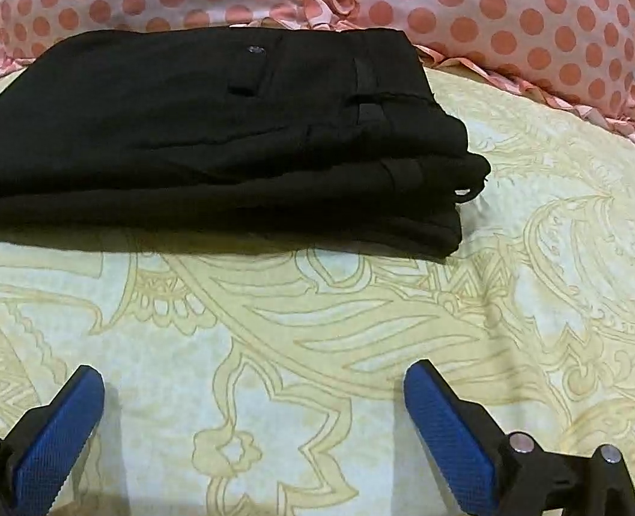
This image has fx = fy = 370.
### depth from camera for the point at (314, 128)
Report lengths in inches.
5.5

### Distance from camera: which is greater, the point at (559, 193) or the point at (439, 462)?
point at (559, 193)

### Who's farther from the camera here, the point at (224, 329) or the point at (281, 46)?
point at (281, 46)

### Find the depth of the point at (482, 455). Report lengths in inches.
2.7

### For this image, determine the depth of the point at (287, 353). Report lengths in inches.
4.8

